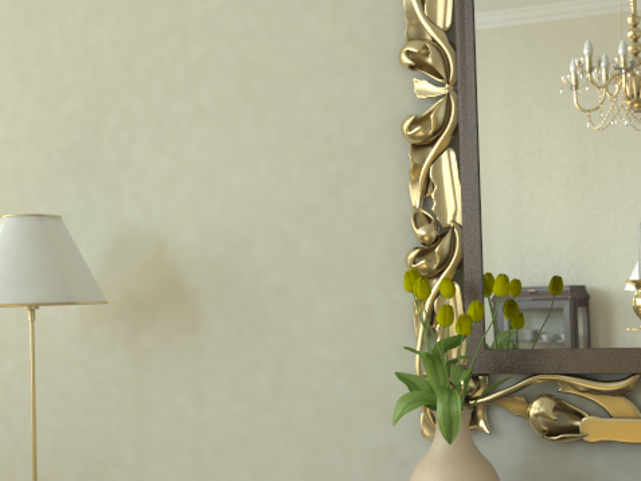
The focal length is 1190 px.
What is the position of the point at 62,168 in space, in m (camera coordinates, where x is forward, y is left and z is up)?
(3.40, 0.73, 0.20)

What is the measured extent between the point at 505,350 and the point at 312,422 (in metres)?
0.57

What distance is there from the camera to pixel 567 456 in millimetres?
2751

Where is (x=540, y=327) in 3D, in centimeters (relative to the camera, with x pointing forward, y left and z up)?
(274, -51, -20)

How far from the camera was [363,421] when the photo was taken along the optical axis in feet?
9.77

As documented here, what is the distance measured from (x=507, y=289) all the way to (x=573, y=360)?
0.98ft

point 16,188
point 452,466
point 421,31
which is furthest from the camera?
point 16,188

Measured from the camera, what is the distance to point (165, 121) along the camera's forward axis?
3.26m

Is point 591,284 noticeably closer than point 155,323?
Yes

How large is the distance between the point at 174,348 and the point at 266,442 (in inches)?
14.6

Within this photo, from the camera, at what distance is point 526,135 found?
277 centimetres

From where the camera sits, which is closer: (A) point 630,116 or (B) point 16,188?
(A) point 630,116

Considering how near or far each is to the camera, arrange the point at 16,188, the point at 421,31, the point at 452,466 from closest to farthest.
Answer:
the point at 452,466, the point at 421,31, the point at 16,188

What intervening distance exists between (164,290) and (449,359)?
0.85 metres

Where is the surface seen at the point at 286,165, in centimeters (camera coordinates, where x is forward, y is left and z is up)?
(309, 9, 19)

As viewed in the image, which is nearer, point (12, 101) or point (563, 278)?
point (563, 278)

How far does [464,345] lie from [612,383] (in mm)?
361

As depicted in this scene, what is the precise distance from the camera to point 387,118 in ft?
9.76

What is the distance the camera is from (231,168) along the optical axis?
10.4ft

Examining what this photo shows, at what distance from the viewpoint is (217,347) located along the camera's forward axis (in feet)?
10.4

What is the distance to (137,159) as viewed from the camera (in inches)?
130

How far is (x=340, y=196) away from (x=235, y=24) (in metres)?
0.56

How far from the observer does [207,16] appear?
3.21 metres
